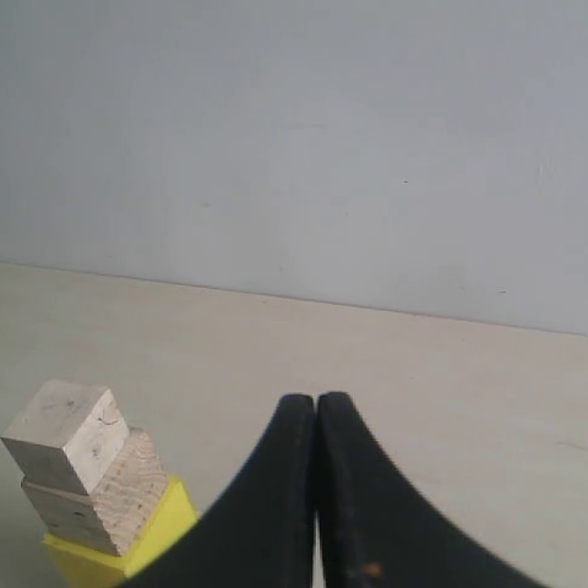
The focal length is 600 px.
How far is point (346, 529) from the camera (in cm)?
7.3
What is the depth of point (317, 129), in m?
0.60
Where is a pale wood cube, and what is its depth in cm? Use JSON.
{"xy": [69, 434], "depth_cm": 29.7}
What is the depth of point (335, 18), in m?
0.53
